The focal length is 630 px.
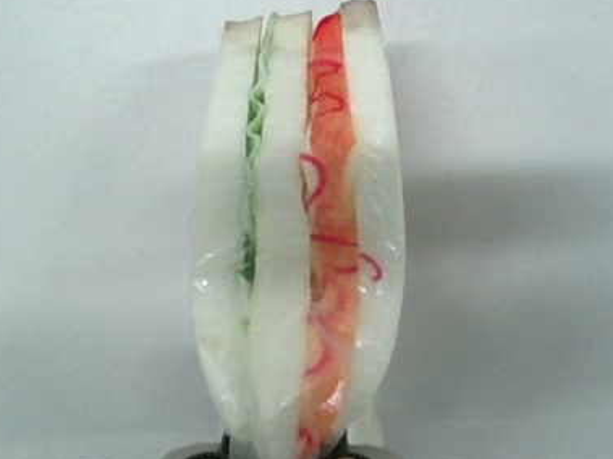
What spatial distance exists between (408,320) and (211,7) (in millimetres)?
145

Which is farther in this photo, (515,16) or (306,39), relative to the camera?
(515,16)

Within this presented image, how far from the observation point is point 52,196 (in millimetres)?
253

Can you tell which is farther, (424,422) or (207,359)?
(424,422)

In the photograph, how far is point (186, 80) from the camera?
239mm

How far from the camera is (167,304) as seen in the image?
262 millimetres

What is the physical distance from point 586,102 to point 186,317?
0.592ft

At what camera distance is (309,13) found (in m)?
0.18

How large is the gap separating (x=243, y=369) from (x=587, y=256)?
171mm

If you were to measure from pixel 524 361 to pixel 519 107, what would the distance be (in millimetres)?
106

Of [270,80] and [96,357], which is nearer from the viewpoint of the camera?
[270,80]

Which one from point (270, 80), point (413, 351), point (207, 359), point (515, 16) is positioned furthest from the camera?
point (413, 351)

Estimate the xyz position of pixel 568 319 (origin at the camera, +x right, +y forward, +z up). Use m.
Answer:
(0.109, 0.255, -0.037)

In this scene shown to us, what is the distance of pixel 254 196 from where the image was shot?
0.15 m

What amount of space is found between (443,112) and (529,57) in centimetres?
3.8

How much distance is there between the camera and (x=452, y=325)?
258 mm

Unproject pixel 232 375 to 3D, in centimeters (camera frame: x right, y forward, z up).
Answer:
(-1.6, 13.6, -3.1)

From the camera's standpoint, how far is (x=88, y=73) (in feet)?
0.79

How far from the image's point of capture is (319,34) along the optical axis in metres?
0.18

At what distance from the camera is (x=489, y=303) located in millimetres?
255

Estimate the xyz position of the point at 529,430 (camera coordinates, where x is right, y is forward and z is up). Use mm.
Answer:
(97, 268, -87)

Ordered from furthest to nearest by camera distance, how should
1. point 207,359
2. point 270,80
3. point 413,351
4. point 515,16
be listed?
point 413,351
point 515,16
point 270,80
point 207,359

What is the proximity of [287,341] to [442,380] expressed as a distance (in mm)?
148
